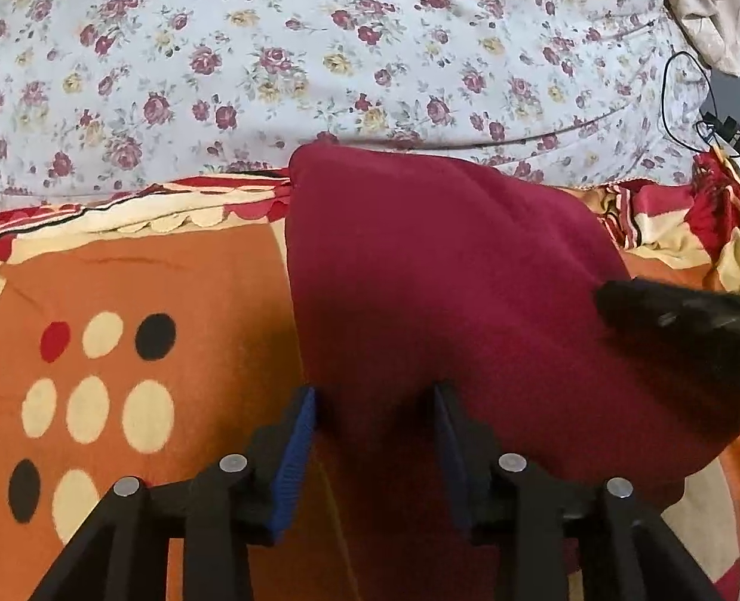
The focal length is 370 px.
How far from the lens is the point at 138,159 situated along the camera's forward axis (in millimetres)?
265

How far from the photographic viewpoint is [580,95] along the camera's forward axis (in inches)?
13.84

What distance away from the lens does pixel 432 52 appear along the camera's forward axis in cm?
30.0

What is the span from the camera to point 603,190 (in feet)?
1.243

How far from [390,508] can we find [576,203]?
22.4 cm

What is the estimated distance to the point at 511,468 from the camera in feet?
0.242

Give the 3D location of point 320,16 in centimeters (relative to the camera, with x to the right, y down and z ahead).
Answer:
(-4.8, -26.5, 26.6)

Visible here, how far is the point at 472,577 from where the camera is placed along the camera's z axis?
8.5 cm

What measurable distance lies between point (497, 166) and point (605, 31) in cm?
32.0

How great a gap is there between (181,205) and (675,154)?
661mm

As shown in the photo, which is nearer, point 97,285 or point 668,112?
point 97,285

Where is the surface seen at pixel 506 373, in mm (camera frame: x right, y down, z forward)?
(51, 28, 130)

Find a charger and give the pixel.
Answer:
(736, 132)

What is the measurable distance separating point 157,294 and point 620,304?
0.249 metres

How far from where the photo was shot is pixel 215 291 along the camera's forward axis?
20.7cm

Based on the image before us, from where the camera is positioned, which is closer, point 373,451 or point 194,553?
point 194,553

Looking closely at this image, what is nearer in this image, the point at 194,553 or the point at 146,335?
the point at 194,553

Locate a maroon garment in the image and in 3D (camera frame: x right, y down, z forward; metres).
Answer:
(436, 280), at (0.027, -0.008, 0.149)

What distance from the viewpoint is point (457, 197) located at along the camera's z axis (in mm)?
196

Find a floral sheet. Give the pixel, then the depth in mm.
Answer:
[316,48], 271 mm
